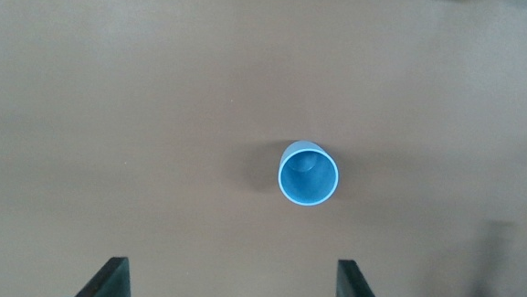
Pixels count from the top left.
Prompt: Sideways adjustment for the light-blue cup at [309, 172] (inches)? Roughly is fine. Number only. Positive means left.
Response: -4

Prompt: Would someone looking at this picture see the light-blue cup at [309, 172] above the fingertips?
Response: yes

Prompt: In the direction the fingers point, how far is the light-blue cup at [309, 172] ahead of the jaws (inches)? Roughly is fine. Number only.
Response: 15

